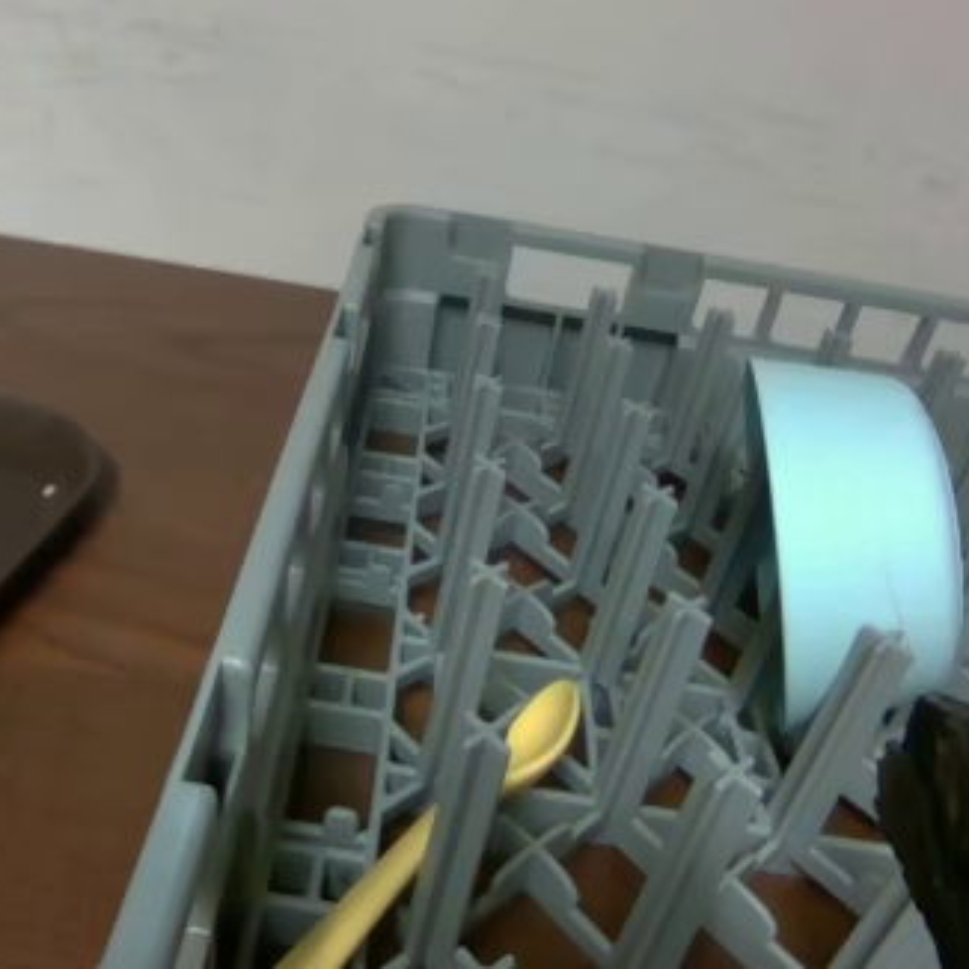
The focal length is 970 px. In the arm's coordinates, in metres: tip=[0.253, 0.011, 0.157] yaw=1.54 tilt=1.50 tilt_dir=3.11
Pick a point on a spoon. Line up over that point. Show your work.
Spoon: at (390, 875)
Where the gripper would land: below the image
Offset right in the image ≈ 0.012 m
Offset up in the image ≈ 0.088 m
Image right, in the arm's axes = (cos(yaw), sin(yaw)) = (cos(1.54), sin(1.54)) = (0.031, 1.000)
Image up, in the arm's axes = (-sin(yaw), cos(yaw)) = (-1.000, 0.031)
Move = offset right × image right + offset up × image up = 0.012 × (0.031, 1.000) + 0.088 × (-1.000, 0.031) = (-0.088, 0.015) m
Target = tip + move = (0.253, 0.011) + (-0.088, 0.015) = (0.165, 0.026) m
Distance to move = √((-0.088)² + 0.015²) = 0.089 m
Lined up to begin with (within 0.02 m)? 0.089 ≥ 0.02, so no
